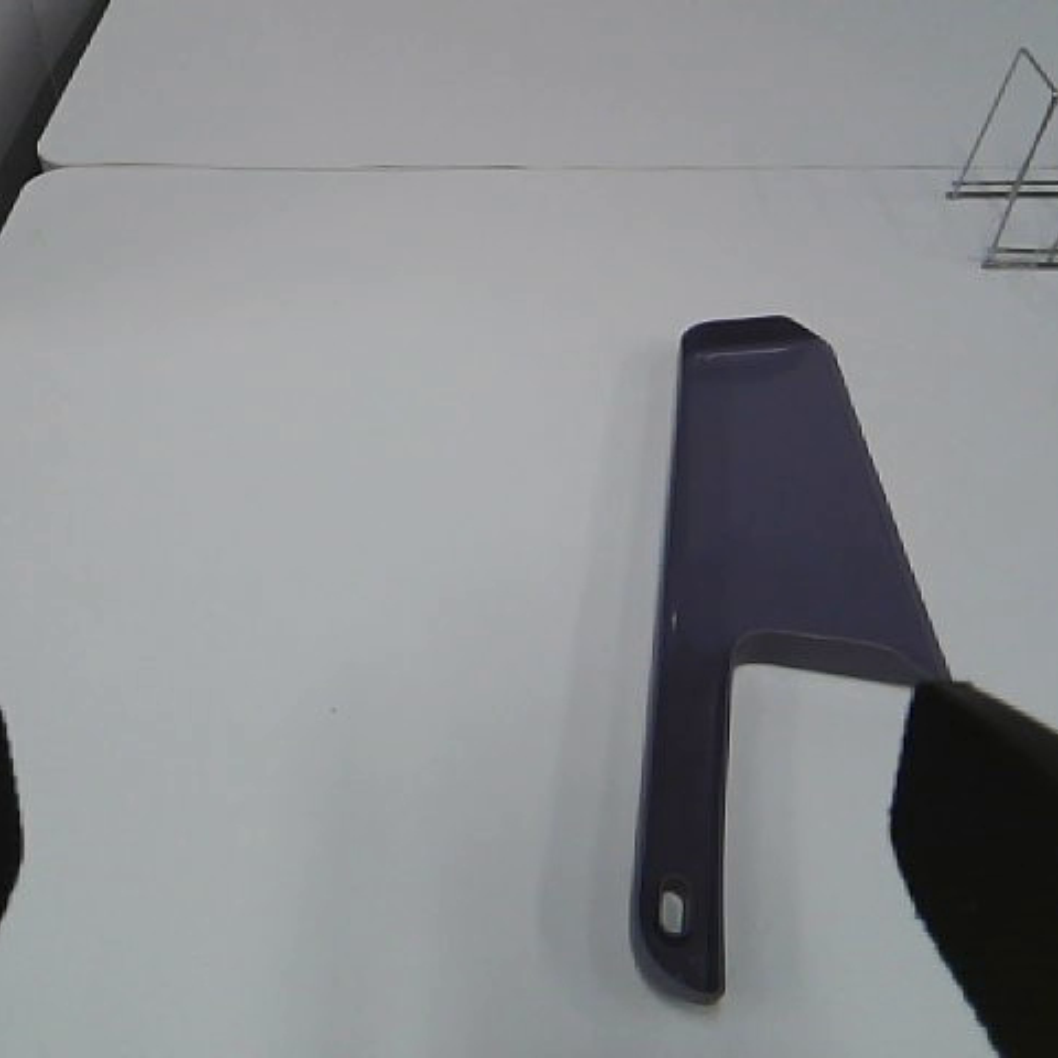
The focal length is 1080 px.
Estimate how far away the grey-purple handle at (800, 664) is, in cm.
42.6
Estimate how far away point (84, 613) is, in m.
0.46
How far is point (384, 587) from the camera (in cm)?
47.2
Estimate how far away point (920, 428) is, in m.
0.55
